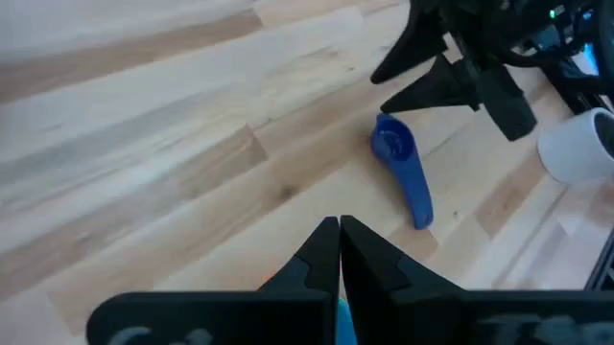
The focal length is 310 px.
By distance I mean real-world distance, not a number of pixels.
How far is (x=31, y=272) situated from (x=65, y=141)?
0.306 ft

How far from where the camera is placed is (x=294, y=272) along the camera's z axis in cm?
6.6

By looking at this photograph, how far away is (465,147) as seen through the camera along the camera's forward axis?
0.436 metres

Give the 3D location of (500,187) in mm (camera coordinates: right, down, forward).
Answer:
(272, 17, 439)

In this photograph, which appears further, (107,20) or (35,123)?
(107,20)

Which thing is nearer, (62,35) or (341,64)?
(62,35)

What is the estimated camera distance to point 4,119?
0.710 feet

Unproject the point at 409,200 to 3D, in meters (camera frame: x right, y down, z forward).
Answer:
(0.108, 0.027, 0.336)

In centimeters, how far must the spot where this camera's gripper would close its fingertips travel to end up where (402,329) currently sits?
5.7

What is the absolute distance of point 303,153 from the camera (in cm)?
31.6

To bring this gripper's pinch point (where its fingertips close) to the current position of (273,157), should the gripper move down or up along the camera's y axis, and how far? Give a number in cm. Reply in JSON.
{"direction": "up", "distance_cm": 3.7}

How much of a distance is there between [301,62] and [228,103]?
108 mm

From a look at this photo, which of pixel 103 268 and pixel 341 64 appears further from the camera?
pixel 341 64

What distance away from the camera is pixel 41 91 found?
232 millimetres

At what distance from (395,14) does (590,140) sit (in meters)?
0.337

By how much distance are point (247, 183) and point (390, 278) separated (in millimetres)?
229

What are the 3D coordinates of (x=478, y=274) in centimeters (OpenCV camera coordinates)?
(19.9, 11.7, 36.4)

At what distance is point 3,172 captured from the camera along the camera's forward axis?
0.207 meters

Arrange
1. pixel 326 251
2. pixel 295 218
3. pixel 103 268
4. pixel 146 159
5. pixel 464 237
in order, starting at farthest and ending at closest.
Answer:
pixel 464 237 > pixel 295 218 > pixel 146 159 > pixel 103 268 > pixel 326 251

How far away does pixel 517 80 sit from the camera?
1.845 feet

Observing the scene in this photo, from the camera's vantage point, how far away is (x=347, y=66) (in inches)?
15.23

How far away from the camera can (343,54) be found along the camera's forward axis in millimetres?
390

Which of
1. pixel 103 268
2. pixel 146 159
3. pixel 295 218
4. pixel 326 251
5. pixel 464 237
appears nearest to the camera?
pixel 326 251

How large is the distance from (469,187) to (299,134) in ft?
0.811

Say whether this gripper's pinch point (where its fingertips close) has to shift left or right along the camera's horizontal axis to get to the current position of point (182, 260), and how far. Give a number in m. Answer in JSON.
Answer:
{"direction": "left", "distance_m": 0.107}

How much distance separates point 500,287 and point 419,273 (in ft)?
1.269

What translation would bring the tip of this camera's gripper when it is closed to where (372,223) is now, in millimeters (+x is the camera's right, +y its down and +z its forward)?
(56, 31, 215)
